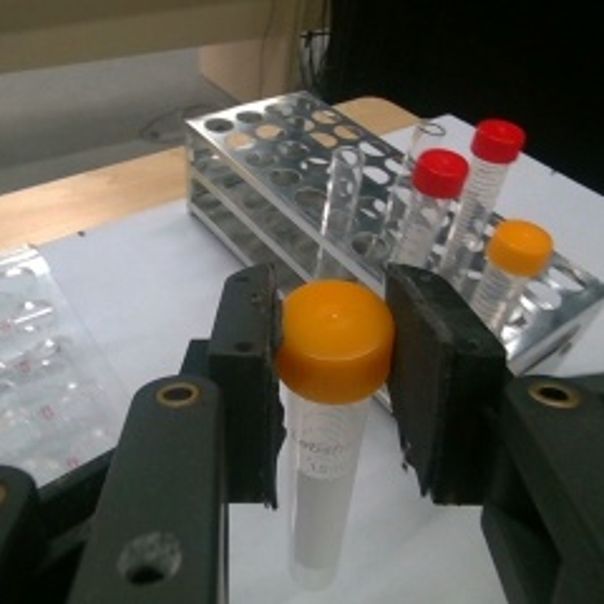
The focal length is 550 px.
- Measure the width of the orange cap at (519, 245) from the image. Measure in cm. A rough figure will do. Leave out the unit.
= 2
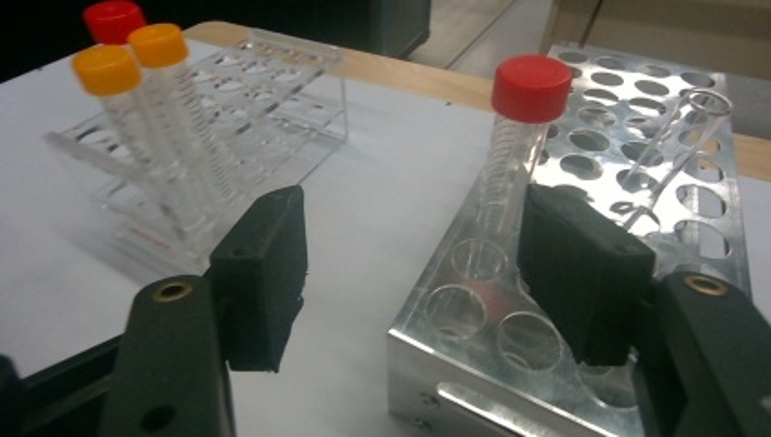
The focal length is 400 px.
- Measure the width of the red cap at (531, 88) from the image. Measure in cm. A rough figure will do. Leave out the unit.
= 2
